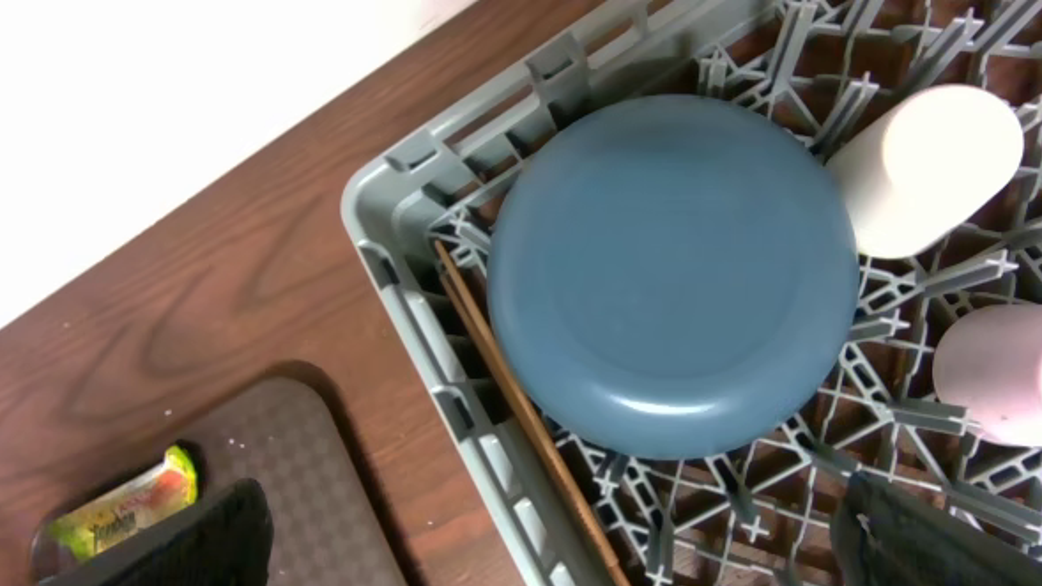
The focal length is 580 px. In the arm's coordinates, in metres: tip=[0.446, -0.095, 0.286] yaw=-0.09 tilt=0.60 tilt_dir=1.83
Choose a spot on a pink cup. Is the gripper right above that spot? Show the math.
Pink cup: at (1026, 354)
Spot straight below the gripper: (633, 438)
Offset right in the image: about 0.172 m
Offset up in the image: about 0.041 m
Image right, in the arm's axes = (cos(yaw), sin(yaw)) = (cos(-0.09), sin(-0.09)) = (0.996, -0.090)
Image up, in the arm's axes = (-sin(yaw), cos(yaw)) = (0.090, 0.996)
Move = offset right * image right + offset up * image up = 0.172 * (0.996, -0.090) + 0.041 * (0.090, 0.996) = (0.175, 0.025) m
New position = tip + move = (0.446, -0.095) + (0.175, 0.025) = (0.621, -0.070) m
Length of the move = sqrt(0.175^2 + 0.025^2) = 0.177 m
Lined up (within 0.02 m)? 0.177 >= 0.02, so no
